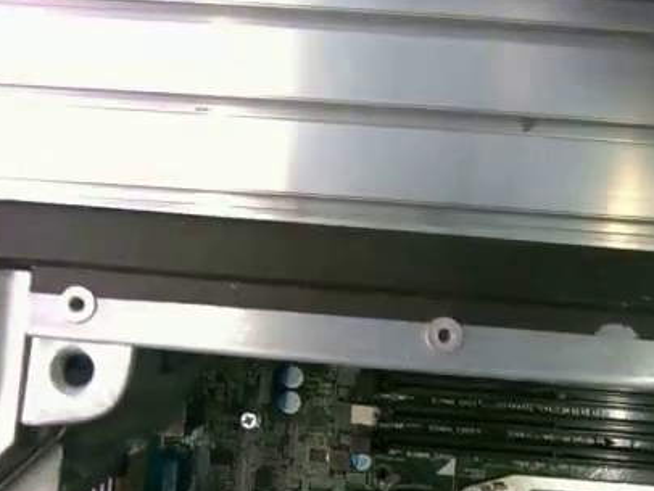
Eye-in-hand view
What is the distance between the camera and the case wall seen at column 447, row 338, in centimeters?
8.6 centimeters
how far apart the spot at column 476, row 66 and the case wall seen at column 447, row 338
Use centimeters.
20.5 centimeters
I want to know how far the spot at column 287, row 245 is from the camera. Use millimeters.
88 millimeters
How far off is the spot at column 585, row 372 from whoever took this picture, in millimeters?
84 millimeters
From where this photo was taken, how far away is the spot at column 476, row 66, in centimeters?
26.6 centimeters
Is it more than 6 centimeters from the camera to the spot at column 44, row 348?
yes
